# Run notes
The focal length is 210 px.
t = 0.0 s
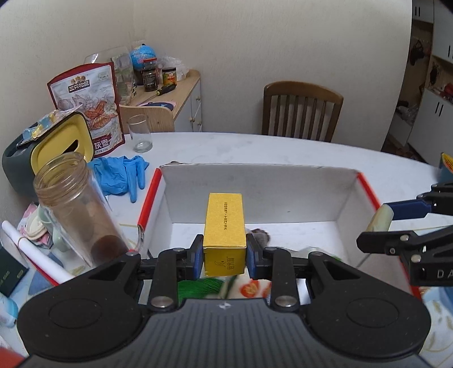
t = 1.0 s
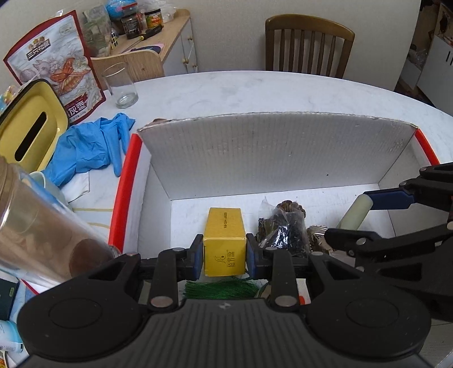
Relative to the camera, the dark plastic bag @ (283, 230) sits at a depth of 18 cm.
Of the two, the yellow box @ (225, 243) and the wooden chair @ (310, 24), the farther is the wooden chair.
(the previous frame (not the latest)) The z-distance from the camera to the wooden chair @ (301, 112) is 108 cm.
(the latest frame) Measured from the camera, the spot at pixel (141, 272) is 9 cm away.
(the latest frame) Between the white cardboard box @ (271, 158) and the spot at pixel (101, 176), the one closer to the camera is the white cardboard box @ (271, 158).
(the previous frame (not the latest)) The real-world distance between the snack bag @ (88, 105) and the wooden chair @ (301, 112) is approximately 105 cm.
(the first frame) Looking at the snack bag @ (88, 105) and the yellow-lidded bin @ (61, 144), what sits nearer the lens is the yellow-lidded bin.
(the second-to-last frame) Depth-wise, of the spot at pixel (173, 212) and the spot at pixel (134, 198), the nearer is the spot at pixel (173, 212).
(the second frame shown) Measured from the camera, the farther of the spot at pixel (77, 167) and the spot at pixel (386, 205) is the spot at pixel (77, 167).
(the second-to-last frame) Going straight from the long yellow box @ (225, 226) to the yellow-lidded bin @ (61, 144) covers 38 cm.
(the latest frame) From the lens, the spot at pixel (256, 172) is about 21 cm away.
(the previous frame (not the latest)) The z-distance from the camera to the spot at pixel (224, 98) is 110 cm.
